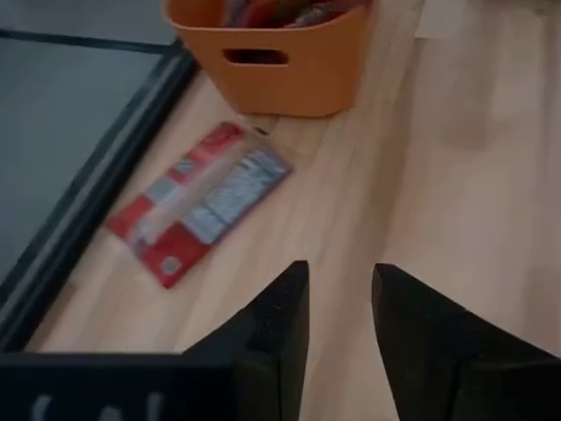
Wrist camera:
**Question:** How far are the point at (x=490, y=159) and the point at (x=492, y=113) from each other? Give it in inches.
**Answer:** 2.2 inches

**Question:** Estimate depth: the point at (x=29, y=34). Give it in inches.
**Answer:** 92.4 inches

**Question:** Is the camera more than 0.7 inches away from the point at (x=122, y=393)?
**Answer:** yes

**Question:** Need depth of the point at (x=531, y=148) from the camera. Give it in inches.
**Answer:** 13.3 inches

**Question:** Does the point at (x=490, y=159) fall at a range of less than 21 inches from the camera?
**Answer:** yes

**Question:** If you measured from the camera, would the point at (x=427, y=377) or the point at (x=492, y=113) be closer?
**Answer:** the point at (x=427, y=377)

**Question:** depth of the point at (x=353, y=260)
Give it in inches.
**Answer:** 12.7 inches

